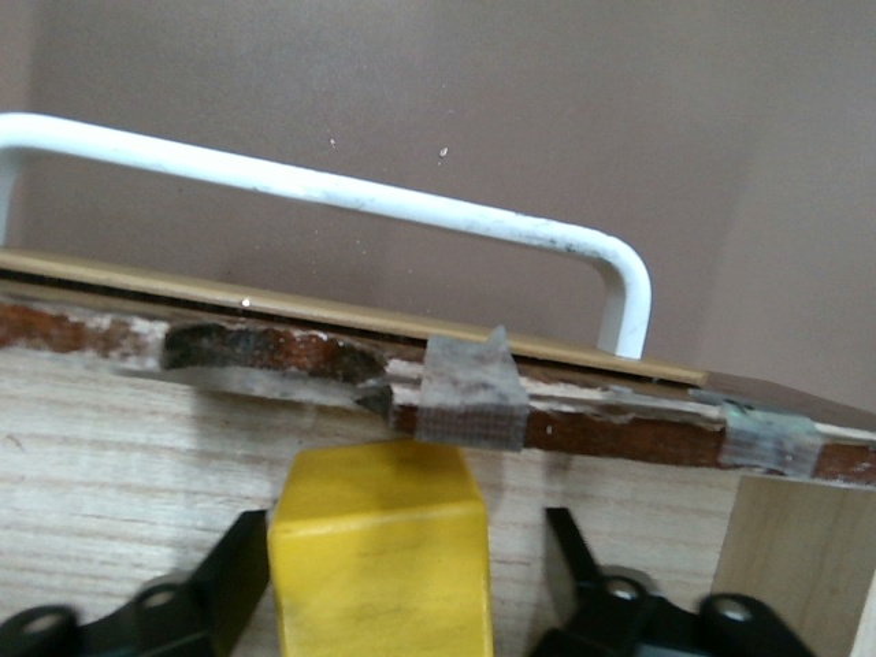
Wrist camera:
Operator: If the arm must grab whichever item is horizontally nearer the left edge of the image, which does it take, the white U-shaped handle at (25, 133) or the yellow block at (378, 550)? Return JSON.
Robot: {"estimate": "the white U-shaped handle"}
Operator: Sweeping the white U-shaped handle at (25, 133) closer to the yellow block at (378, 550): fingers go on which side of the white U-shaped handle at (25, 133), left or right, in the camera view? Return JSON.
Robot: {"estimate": "left"}
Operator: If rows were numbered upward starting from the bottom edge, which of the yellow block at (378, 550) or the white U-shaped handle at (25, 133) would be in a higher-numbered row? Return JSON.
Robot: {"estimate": "the white U-shaped handle"}
